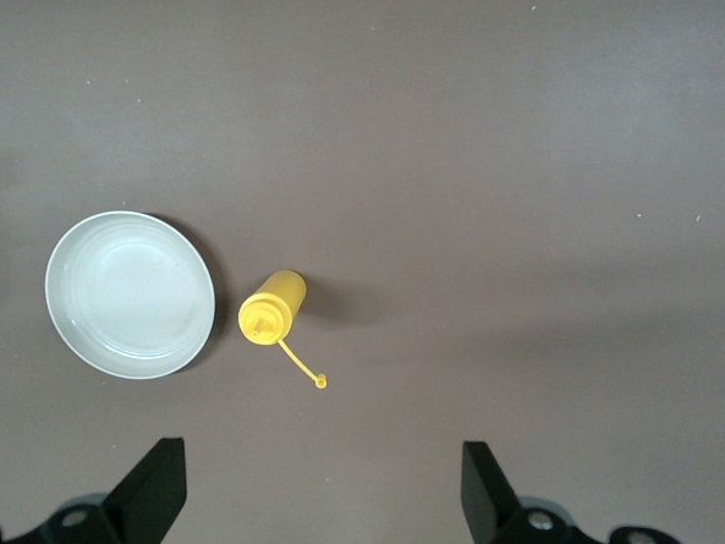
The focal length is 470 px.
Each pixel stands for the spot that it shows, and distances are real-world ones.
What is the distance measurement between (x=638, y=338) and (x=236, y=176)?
501 millimetres

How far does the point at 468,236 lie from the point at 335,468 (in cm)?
33.4

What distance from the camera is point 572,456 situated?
58.2 cm

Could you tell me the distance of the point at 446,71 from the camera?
1.652ft

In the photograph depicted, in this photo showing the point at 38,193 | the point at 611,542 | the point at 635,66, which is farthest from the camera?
the point at 38,193

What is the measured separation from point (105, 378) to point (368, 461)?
34.5 centimetres

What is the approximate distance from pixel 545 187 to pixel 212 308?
0.399 metres

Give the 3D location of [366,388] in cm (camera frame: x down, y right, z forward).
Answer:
(14.1, 0.4, 57.2)

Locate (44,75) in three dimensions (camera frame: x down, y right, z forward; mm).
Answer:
(-217, -350, 516)

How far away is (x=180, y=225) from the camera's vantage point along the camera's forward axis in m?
0.543

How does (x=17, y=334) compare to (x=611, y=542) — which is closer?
(x=611, y=542)

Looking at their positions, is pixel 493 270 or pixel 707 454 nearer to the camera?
pixel 493 270

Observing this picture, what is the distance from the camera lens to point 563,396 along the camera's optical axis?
1.864 ft

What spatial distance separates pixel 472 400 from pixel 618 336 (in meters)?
0.185

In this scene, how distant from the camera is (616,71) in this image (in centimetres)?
49.9

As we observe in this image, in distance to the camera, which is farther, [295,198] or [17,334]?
[17,334]

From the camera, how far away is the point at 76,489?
0.612 meters

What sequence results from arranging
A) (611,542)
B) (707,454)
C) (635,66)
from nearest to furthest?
(611,542) < (635,66) < (707,454)

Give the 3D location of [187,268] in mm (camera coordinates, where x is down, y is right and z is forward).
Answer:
(-4, -202, 544)

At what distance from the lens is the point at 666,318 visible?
21.53 inches

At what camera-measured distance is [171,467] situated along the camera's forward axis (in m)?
0.139

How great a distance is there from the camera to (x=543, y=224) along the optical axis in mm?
531

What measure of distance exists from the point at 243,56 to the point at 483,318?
1.292ft
